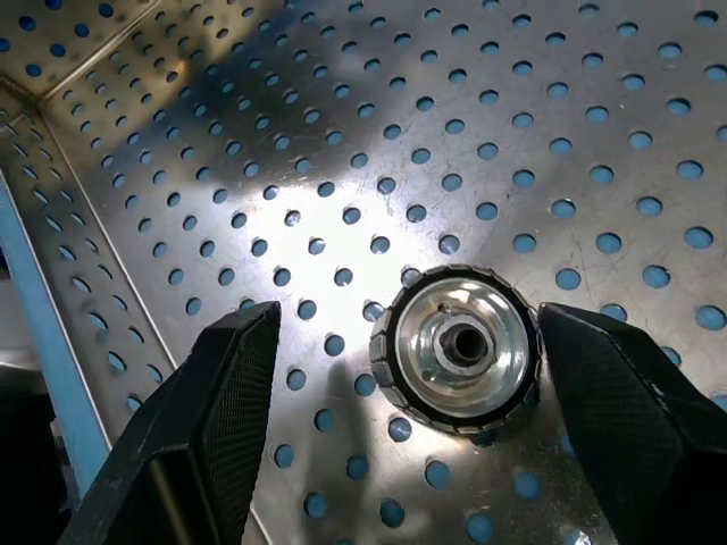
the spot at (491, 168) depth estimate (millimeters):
133
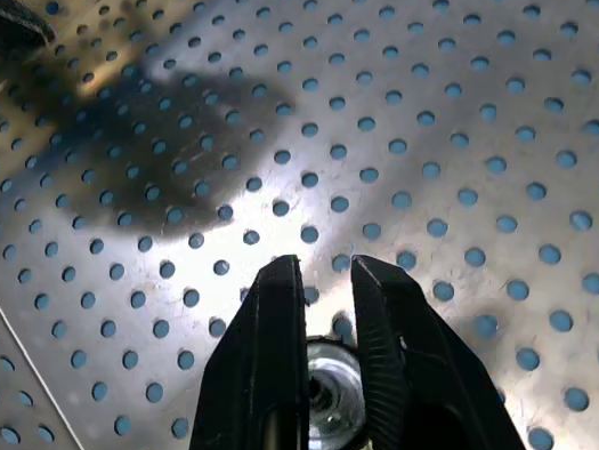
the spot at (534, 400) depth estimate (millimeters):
125
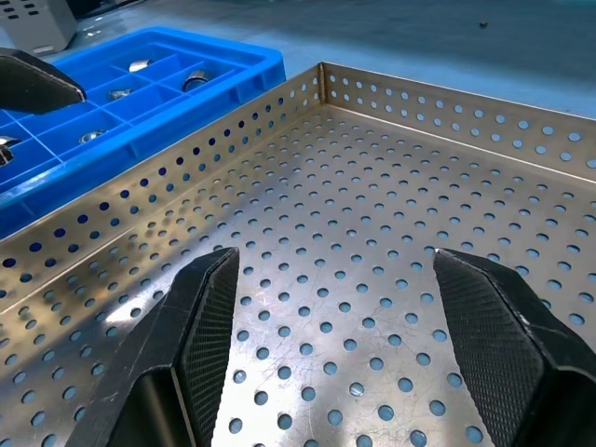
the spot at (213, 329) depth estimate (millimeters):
75
